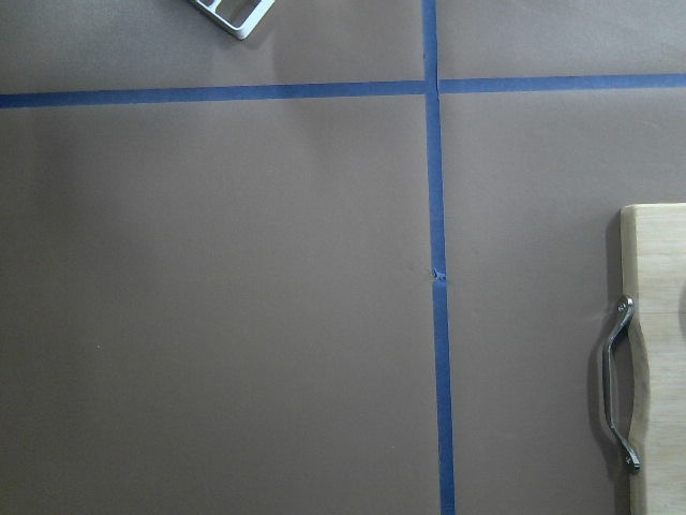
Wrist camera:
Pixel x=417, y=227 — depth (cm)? 34.8 centimetres
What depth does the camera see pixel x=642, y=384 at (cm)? 33.3 centimetres
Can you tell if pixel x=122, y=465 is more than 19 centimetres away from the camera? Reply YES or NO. YES
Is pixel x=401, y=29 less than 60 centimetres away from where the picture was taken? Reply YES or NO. YES
